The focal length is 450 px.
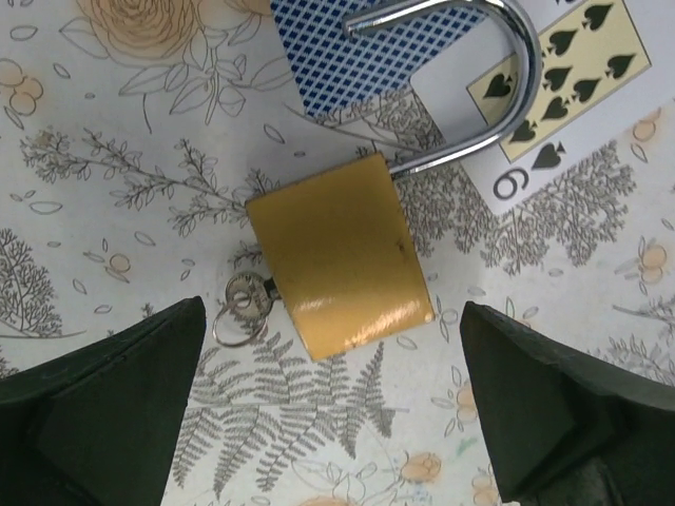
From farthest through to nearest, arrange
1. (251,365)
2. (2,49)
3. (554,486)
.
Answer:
(251,365)
(2,49)
(554,486)

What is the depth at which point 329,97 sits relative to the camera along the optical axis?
15.7cm

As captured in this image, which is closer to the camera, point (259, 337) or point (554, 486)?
point (554, 486)

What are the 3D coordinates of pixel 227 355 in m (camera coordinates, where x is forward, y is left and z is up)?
(0.187, 0.046, -0.043)

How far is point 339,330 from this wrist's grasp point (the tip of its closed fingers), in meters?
0.020

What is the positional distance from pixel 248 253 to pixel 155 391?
0.236 ft

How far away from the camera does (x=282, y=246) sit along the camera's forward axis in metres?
0.155

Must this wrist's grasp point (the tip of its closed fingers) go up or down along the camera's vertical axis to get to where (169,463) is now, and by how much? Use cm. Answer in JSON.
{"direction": "down", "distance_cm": 3.7}

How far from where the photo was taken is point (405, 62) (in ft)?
0.507

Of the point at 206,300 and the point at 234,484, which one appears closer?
the point at 206,300

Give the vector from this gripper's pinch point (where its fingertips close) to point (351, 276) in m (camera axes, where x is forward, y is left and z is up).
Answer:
(0.010, -0.006, 0.012)

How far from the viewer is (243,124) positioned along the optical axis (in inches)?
6.24

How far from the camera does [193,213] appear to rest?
0.168m

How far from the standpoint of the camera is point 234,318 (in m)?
0.182

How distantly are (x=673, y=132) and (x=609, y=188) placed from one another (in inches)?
1.16

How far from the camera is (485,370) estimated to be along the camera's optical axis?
0.127m

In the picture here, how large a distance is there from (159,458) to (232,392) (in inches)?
3.09

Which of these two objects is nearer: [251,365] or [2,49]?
[2,49]

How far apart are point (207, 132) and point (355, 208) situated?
59mm

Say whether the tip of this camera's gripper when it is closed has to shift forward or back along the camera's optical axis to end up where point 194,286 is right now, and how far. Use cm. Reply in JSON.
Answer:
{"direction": "forward", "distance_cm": 2.8}

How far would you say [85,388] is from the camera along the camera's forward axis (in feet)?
0.266

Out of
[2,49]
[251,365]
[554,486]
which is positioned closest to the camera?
[554,486]

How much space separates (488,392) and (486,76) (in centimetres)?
10.6

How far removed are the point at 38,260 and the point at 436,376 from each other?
6.52 inches

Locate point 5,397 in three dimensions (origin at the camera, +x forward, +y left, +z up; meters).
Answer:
(0.070, 0.052, -0.023)

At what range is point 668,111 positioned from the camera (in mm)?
164

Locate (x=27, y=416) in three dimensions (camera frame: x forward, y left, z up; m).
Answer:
(0.066, 0.045, -0.024)
